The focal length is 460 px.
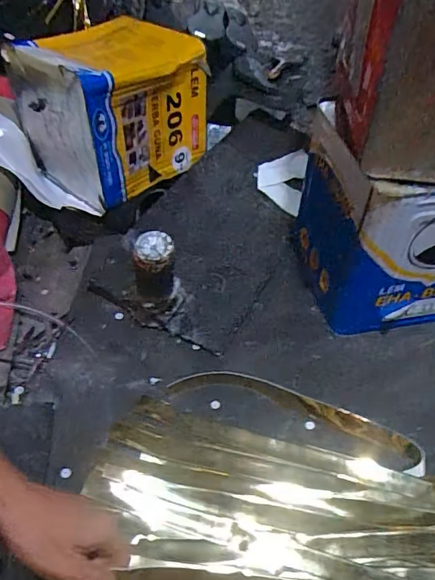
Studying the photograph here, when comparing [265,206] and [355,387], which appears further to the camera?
[265,206]

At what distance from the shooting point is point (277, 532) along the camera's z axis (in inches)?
20.15

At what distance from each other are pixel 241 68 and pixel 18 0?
0.637 meters

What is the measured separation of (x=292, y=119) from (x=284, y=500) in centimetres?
84.3

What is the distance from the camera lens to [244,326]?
2.279 ft

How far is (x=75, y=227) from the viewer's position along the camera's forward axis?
0.808 m

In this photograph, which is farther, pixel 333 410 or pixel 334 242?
pixel 334 242

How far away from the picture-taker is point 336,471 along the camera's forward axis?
550mm

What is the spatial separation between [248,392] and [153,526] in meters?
0.207

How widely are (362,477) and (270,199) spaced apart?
1.749 feet

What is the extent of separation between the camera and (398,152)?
0.673 m

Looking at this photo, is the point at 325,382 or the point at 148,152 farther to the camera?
the point at 148,152

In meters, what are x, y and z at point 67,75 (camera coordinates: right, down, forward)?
(-0.220, -0.314, 0.685)

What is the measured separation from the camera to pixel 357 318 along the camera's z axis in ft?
2.203

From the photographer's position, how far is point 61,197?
834mm

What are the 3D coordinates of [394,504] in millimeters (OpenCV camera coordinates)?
(207, 251, 521)

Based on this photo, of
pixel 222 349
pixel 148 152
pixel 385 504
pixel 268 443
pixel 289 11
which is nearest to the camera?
pixel 385 504

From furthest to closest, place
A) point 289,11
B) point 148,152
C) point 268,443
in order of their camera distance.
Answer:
1. point 289,11
2. point 148,152
3. point 268,443

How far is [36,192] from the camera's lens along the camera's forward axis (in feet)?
2.643

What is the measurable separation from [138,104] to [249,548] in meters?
0.659

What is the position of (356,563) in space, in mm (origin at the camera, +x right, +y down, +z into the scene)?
(155, 304, 494)

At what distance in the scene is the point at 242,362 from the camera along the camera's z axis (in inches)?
26.18

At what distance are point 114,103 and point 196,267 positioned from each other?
277 mm
